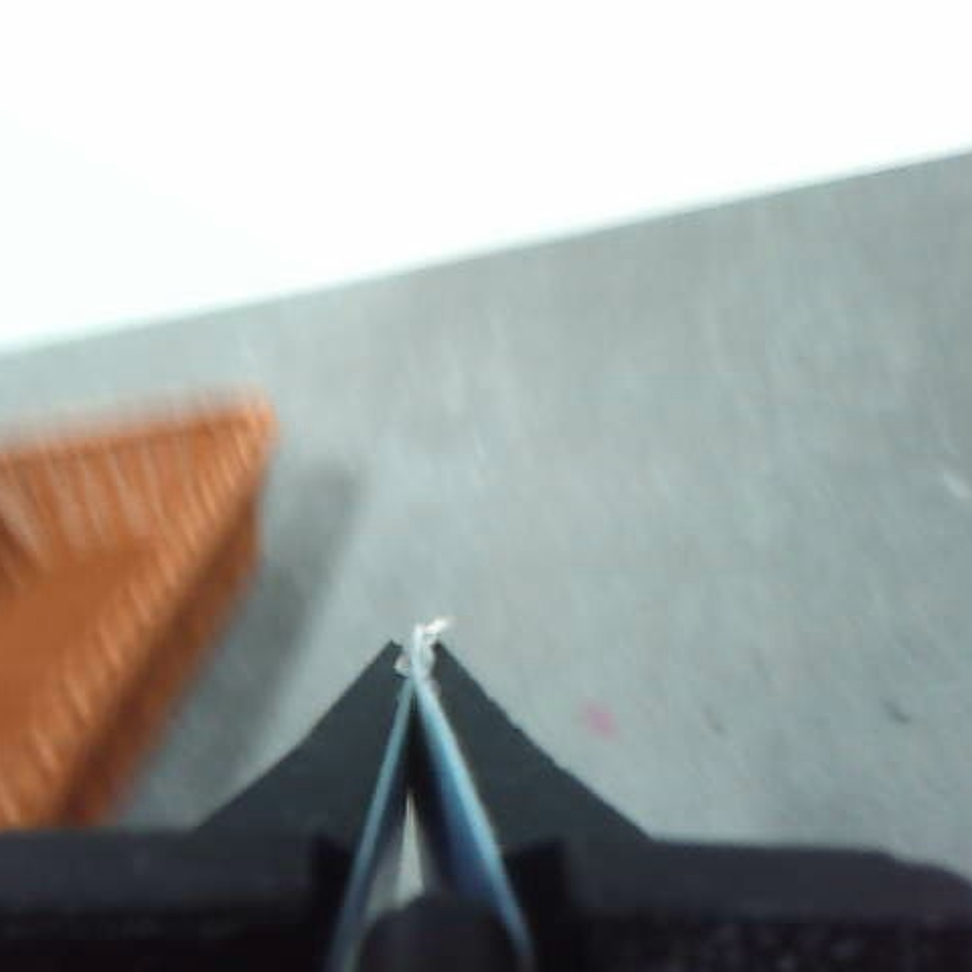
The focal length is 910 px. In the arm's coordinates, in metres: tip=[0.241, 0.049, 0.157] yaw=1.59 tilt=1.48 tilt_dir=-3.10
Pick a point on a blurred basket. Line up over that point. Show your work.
Blurred basket: pixel (27, 590)
Going straight down, the gripper lands: below the picture
Gap right in the picture ≈ -0.242 m
Gap up in the picture ≈ 0.288 m
Picture right, in the arm's axes = (cos(yaw), sin(yaw)) = (cos(1.59), sin(1.59)) = (-0.019, 1.000)
Picture up, in the arm's axes = (-sin(yaw), cos(yaw)) = (-1.000, -0.019)
Move = gap right × picture right + gap up × picture up = -0.242 × (-0.019, 1.000) + 0.288 × (-1.000, -0.019) = (-0.283, -0.247) m
New position = tip + move = (0.241, 0.049) + (-0.283, -0.247) = (-0.042, -0.198) m
Length of the move = √((-0.283)² + (-0.247)²) = 0.376 m
Lined up to begin with (within 0.02 m)? 0.376 ≥ 0.02, so no
